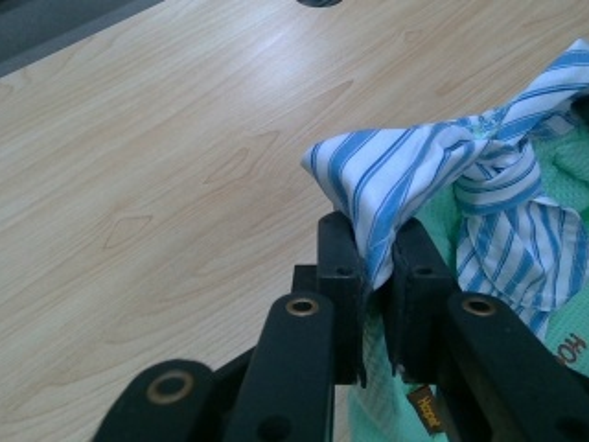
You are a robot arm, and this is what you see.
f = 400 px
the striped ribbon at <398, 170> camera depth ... 8.5 centimetres
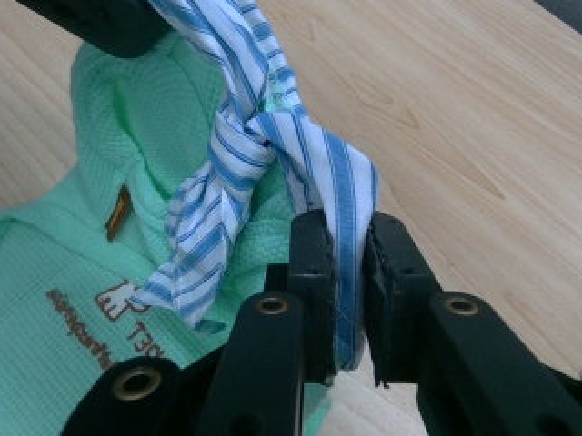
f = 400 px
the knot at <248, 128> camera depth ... 8.9 centimetres
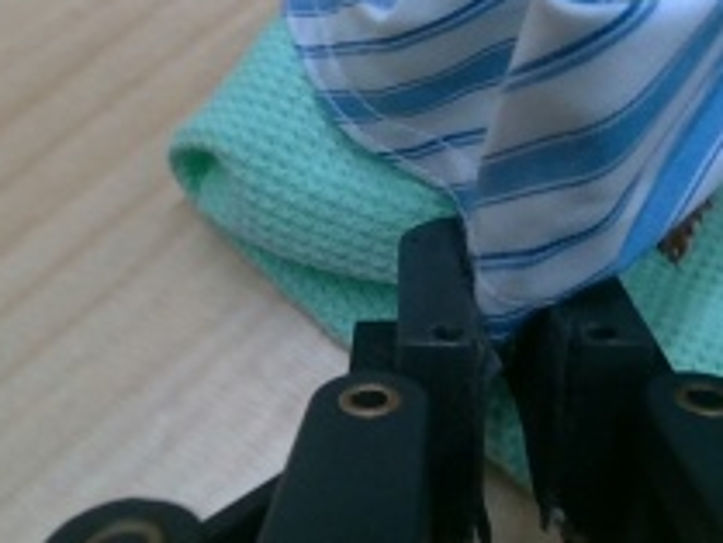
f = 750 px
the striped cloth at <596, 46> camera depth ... 6.1 centimetres
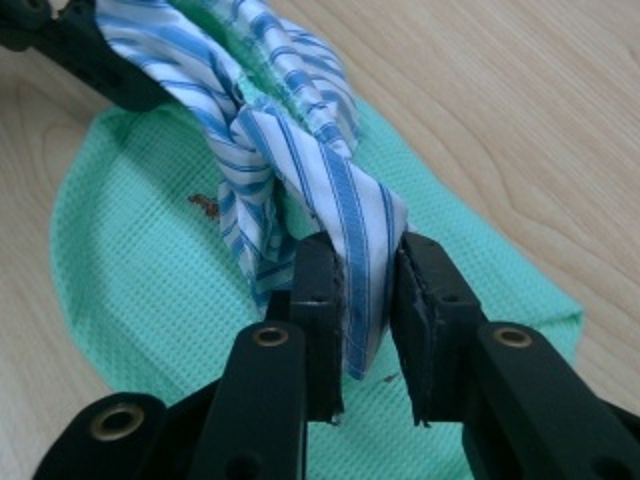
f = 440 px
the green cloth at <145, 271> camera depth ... 15.1 centimetres
